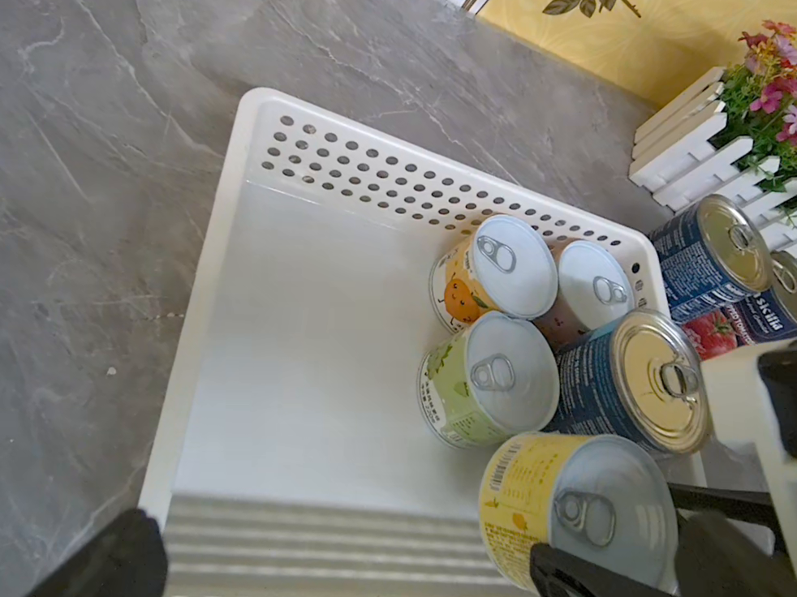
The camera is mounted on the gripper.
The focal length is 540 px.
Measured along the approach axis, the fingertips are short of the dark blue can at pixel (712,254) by 323 millimeters.
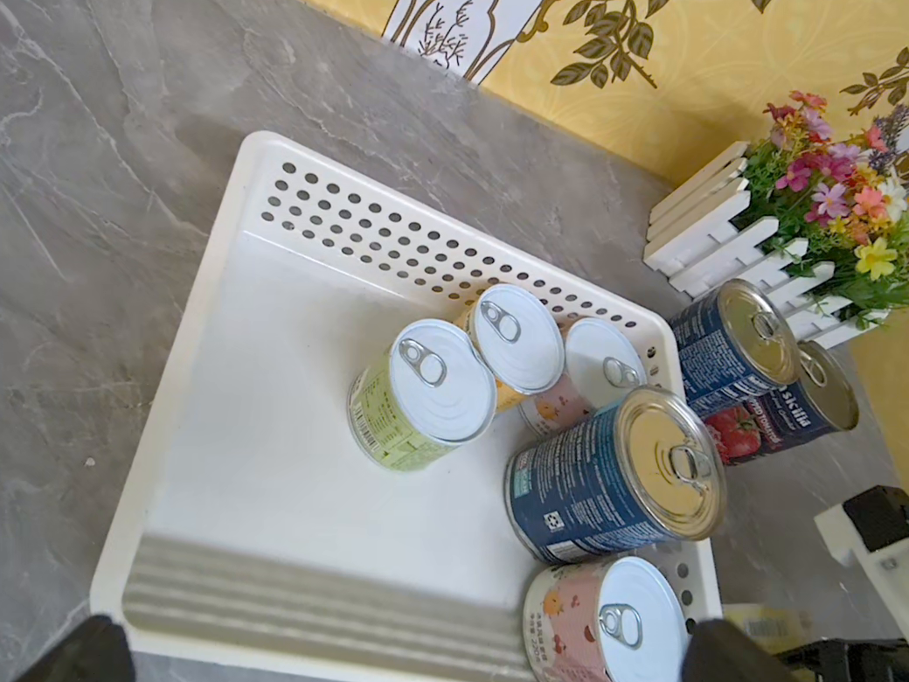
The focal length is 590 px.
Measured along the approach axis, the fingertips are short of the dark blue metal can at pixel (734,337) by 324 millimeters.
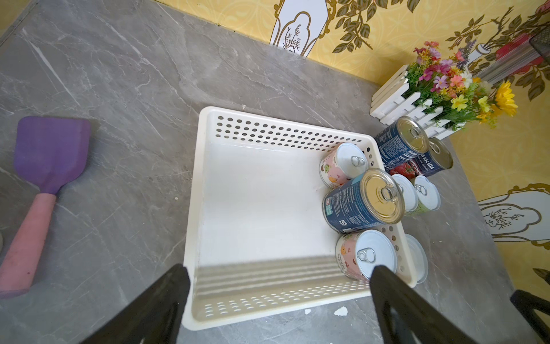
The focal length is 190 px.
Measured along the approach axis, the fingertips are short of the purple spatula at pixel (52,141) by 186 millimeters.
